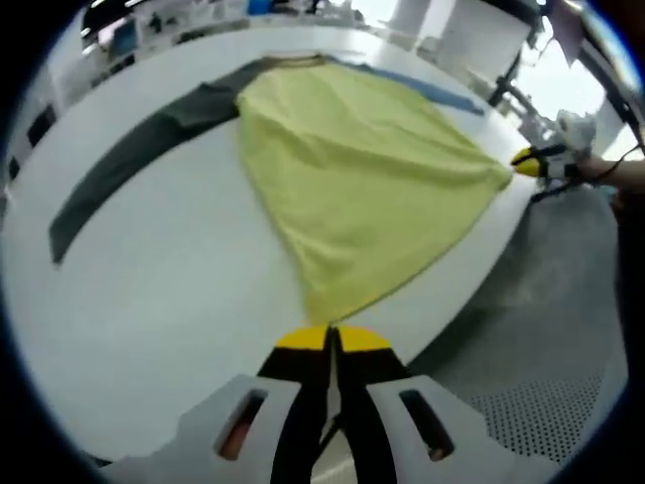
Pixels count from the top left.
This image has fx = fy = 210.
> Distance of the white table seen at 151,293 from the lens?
107 millimeters
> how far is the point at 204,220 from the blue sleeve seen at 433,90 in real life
548 millimeters
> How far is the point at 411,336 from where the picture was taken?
129 millimeters
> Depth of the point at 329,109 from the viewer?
229 millimeters
